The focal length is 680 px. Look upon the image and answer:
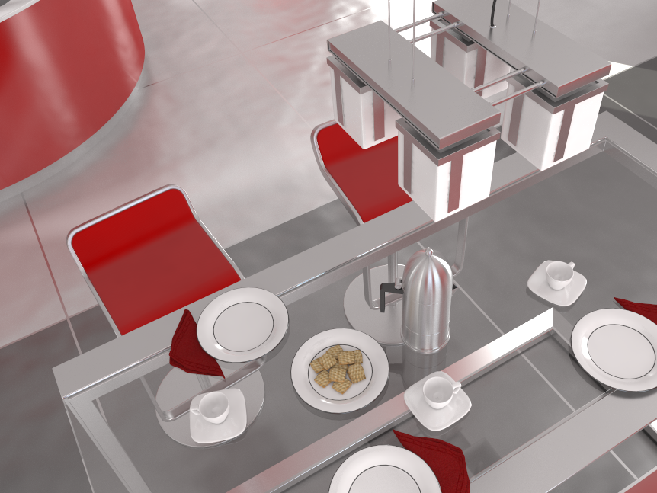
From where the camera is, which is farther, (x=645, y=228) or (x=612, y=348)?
(x=645, y=228)

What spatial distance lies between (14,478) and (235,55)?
278 cm

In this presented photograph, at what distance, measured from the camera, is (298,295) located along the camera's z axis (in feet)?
5.39

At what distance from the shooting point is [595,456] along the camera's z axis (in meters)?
1.32

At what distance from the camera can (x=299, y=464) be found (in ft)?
4.45

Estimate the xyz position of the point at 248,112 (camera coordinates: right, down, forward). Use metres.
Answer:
(-0.46, -0.77, 3.85)

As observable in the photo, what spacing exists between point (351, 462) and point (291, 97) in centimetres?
290

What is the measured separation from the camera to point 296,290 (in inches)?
65.1

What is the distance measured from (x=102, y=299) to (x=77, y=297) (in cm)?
109

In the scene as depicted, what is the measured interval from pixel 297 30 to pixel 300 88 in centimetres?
66

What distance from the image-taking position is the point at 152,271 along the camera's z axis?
2.08 meters

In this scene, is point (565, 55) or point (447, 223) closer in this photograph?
point (565, 55)

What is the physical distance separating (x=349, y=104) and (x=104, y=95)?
292 centimetres

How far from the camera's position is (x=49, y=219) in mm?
3374

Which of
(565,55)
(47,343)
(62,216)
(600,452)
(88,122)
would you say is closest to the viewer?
(565,55)

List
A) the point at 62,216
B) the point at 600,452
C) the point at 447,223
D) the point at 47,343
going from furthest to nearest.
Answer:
the point at 62,216
the point at 47,343
the point at 447,223
the point at 600,452

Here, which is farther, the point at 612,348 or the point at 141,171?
the point at 141,171

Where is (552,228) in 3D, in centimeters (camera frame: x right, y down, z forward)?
(58, -5, 173)

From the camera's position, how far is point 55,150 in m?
3.49

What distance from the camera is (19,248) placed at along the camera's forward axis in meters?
3.25

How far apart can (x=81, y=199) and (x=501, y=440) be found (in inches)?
107

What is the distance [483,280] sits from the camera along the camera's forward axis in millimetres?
1632

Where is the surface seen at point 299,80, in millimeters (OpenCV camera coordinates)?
(-175, -994, 4032)
